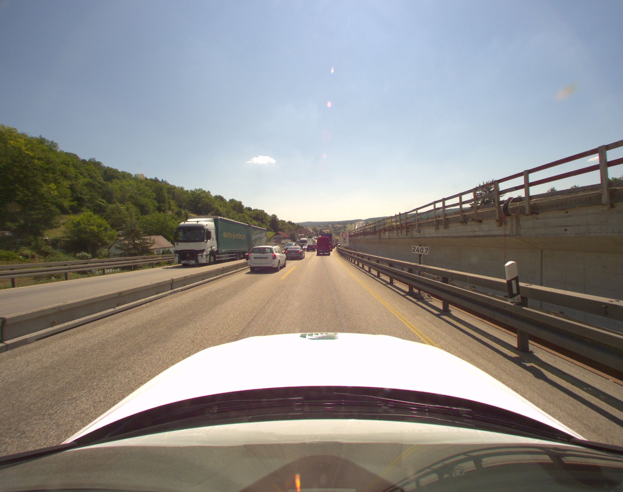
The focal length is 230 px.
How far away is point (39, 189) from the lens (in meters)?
46.5

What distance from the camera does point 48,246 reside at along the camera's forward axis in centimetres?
4789

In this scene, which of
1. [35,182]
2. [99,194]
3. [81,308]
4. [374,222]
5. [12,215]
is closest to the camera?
[81,308]

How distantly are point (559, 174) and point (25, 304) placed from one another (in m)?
16.0

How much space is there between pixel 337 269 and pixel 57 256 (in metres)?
54.5

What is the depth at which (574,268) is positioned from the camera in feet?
26.1

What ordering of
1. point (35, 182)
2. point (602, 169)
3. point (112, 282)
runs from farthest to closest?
1. point (35, 182)
2. point (112, 282)
3. point (602, 169)

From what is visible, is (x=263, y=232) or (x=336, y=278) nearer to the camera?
(x=336, y=278)

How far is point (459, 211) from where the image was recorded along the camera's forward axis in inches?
483

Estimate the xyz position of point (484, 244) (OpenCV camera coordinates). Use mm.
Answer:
(8583, 12, 11875)

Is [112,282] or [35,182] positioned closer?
[112,282]

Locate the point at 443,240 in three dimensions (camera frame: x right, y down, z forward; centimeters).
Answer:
(816, -24, 1496)

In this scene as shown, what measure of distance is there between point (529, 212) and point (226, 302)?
1056 cm

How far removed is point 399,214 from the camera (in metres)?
21.1

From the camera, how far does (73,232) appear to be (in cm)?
5161

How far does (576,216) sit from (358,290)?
22.4 ft

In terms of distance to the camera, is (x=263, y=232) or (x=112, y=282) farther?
(x=263, y=232)

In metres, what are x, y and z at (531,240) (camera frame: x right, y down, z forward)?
(8.05, -0.17, 8.70)

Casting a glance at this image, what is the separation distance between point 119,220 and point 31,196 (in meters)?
21.2

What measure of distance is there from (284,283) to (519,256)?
33.4 ft

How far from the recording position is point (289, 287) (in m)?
8.44

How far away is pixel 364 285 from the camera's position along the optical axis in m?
8.74

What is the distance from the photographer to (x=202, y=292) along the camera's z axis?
307 inches
